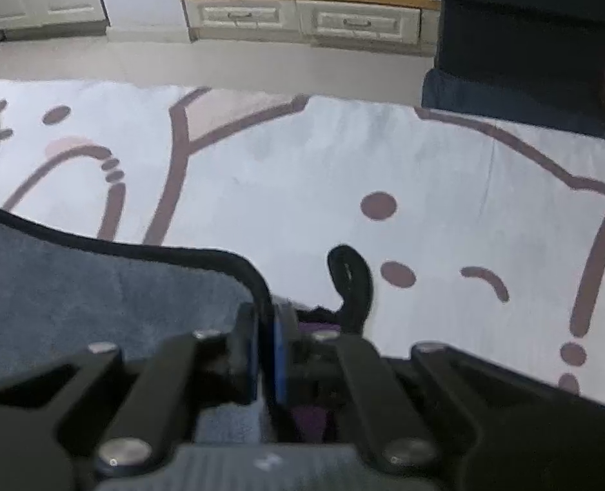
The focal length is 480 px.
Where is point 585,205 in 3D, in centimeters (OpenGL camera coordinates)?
(17.0, 2.0, -25.1)

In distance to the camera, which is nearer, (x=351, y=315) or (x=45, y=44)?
(x=351, y=315)

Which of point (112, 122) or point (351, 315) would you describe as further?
point (112, 122)

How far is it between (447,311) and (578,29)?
2.736 ft

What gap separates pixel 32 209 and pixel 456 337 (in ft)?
0.854

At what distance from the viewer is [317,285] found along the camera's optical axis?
230mm

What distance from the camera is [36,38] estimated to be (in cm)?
217.4

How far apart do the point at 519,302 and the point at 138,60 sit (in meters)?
2.041

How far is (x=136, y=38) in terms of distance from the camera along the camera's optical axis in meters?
2.019

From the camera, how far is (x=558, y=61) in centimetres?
81.3

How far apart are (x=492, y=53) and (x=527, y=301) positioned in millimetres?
787

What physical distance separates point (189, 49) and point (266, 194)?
6.210 feet

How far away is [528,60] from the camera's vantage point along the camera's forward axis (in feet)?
2.728

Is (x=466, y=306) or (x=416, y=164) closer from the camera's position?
(x=466, y=306)

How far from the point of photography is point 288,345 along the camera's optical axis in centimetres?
10.2

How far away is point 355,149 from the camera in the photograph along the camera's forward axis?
11.42 inches

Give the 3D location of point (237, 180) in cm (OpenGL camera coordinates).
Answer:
(-3.8, 3.8, -27.9)

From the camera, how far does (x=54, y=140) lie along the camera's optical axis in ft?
1.045

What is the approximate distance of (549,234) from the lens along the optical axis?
24.0cm

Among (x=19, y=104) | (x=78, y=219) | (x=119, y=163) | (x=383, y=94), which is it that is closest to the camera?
(x=78, y=219)

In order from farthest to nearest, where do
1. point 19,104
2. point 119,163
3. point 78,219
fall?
point 19,104 > point 119,163 > point 78,219

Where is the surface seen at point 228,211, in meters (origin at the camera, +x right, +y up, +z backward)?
(-0.041, 0.019, -0.264)

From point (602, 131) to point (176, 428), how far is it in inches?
37.91
